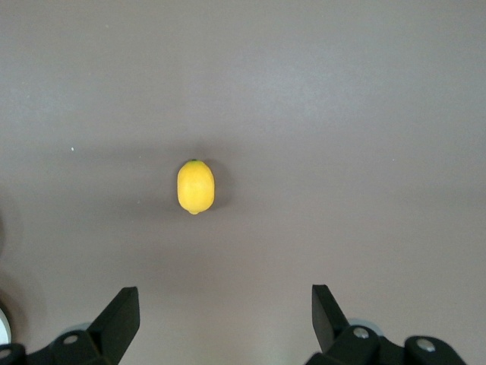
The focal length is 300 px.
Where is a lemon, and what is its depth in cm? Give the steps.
Location: (194, 176)
Endpoints: (196, 160), (196, 214)
Size in the image = 214 − 160 = 54 px
True size ≈ 8.9 cm
Distance from the camera = focal length × true size ÷ size in the image = 300 × 8.9 ÷ 54 = 49.4 cm
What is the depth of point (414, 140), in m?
0.504
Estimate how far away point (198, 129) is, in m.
0.501
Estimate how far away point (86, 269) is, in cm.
56.0
